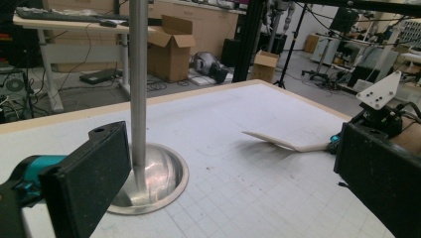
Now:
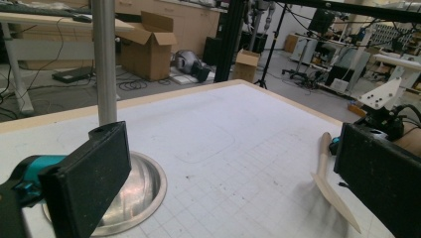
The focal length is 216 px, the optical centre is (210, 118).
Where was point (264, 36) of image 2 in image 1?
[283, 36]
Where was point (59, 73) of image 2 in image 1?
[85, 75]
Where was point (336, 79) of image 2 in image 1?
[359, 80]
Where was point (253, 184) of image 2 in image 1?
[270, 177]
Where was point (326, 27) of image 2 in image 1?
[349, 26]
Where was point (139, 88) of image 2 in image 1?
[159, 89]
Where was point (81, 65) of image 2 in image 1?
[106, 68]
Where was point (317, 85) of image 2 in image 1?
[338, 86]
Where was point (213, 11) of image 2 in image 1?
[232, 13]
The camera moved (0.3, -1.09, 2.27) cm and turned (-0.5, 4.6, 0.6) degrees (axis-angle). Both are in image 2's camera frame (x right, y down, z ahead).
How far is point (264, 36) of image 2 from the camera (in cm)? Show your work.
Same point in image 1: (283, 36)
Lens distortion: small
With the camera's turn undone = (283, 36) rotated by (0.5, -4.6, -0.6) degrees = (264, 35)
Disparity in y = 35 - 36 = -1 px, too small to triangulate
Depth ≈ 349.3 cm
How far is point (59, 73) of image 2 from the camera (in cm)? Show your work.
Same point in image 1: (85, 75)
Lens distortion: small
With the camera's turn undone = (85, 75) rotated by (0.5, -4.6, -0.6) degrees = (60, 72)
Disparity in x = 60 - 59 = 1 px, too small to triangulate
Depth ≈ 198.8 cm
